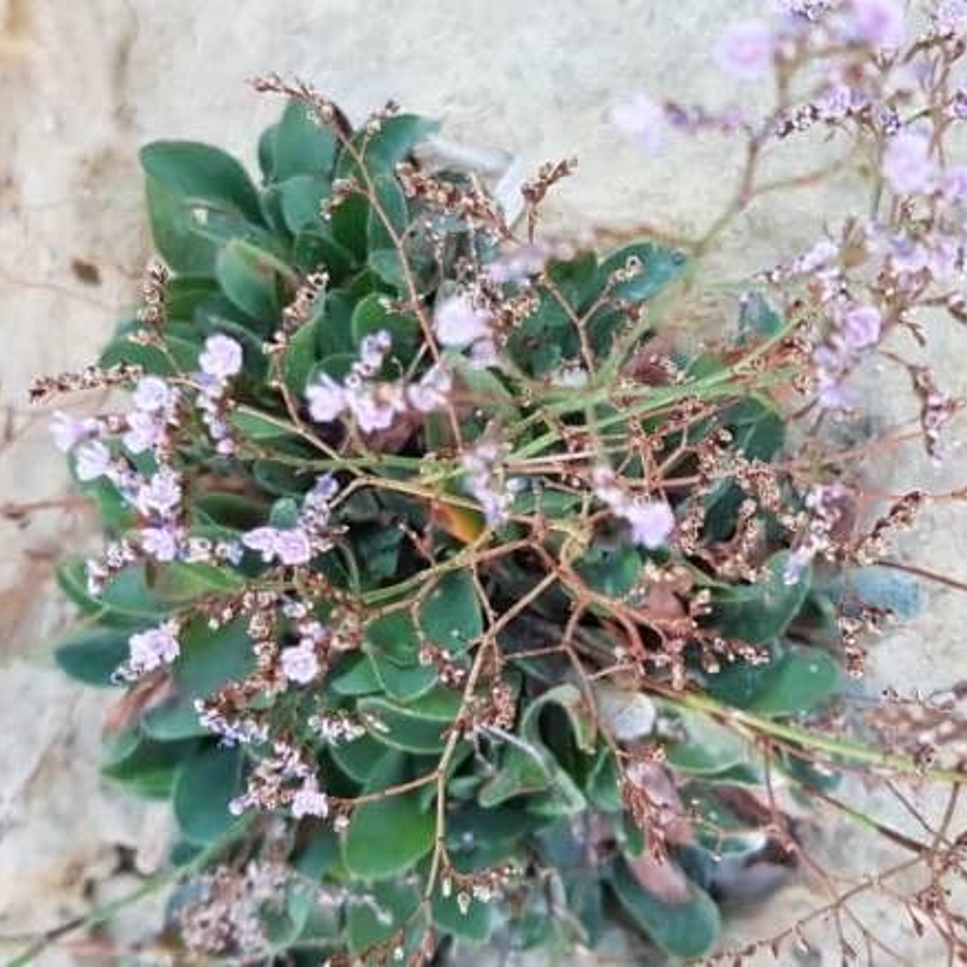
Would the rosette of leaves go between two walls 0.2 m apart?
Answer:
Yes
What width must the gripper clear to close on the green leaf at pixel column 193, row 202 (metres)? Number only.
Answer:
0.017
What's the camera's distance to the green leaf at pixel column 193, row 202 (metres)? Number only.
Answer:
0.266
